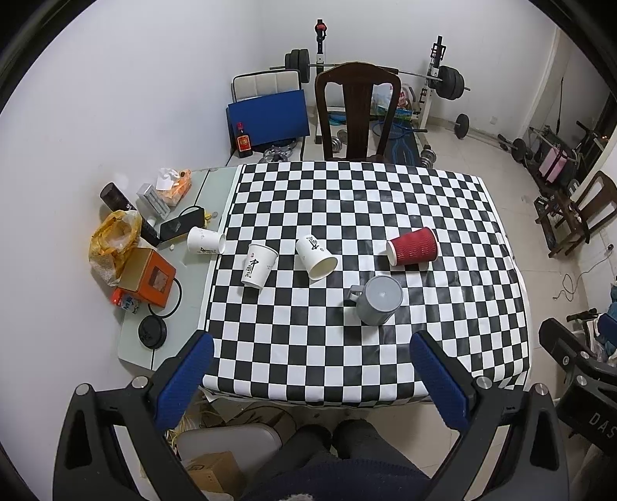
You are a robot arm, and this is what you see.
Distance from camera to the checkered table near (386, 200) minus distance to the yellow bag near (110, 239): what is it?
A. 97.9 centimetres
B. 23.5 centimetres
C. 48.0 centimetres
=> B
Distance from camera to the dark wooden chair near (357, 111) minus distance to the orange box near (147, 278): what is it?
A. 55.5 centimetres
B. 32.9 centimetres
=> A
Distance from camera to point (486, 209) minus distance to the grey mug near (377, 300): what is it?
A. 42.0 centimetres
B. 161.8 centimetres
C. 21.4 centimetres
D. 82.5 centimetres
=> C
Distance from camera to point (194, 87) minus distance to the red ribbed cup near (412, 246): what is it?
A. 25.5 centimetres
B. 17.1 centimetres
C. 38.1 centimetres
=> A
Distance from camera to point (320, 78) minus distance to point (395, 379): what is it?
A. 45.5 centimetres
B. 25.0 centimetres
=> A
Distance from camera to point (387, 143) minus distance to point (213, 295): what is it?
A. 180.7 centimetres
B. 70.4 centimetres
C. 112.7 centimetres
=> C
